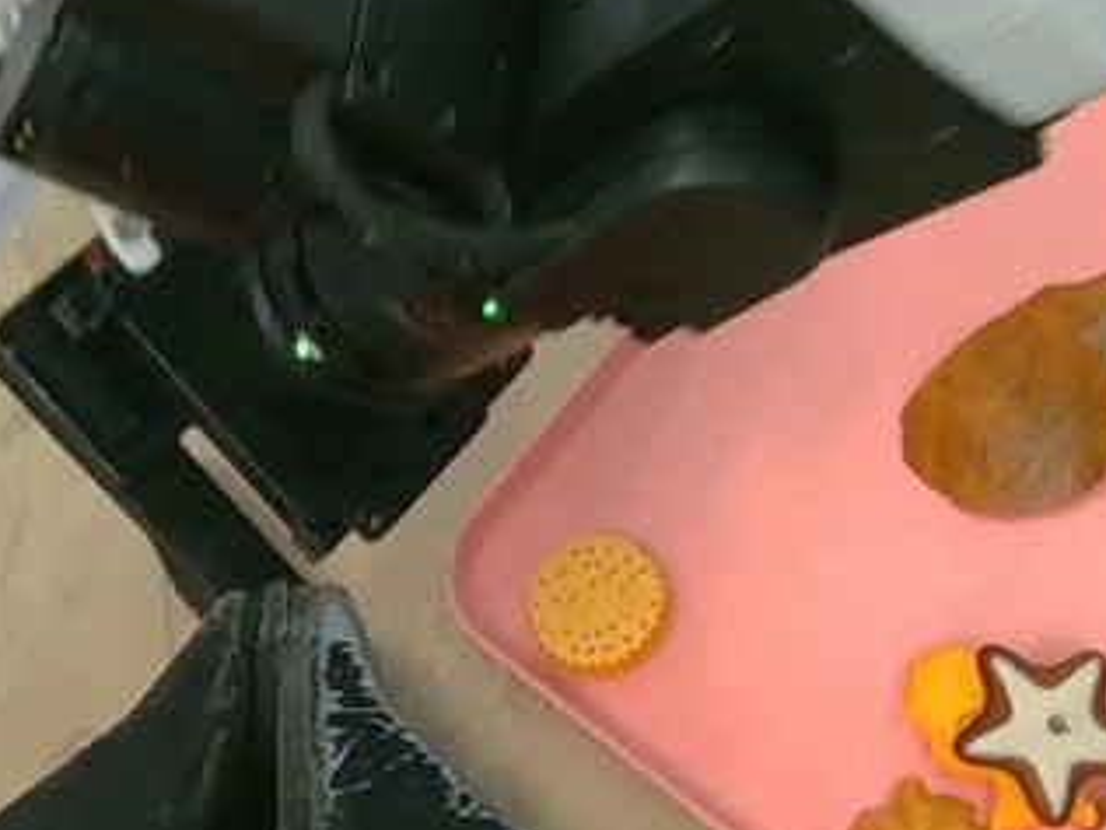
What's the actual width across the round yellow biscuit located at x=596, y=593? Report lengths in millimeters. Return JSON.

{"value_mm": 46}

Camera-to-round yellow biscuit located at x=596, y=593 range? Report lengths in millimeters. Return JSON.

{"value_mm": 507}

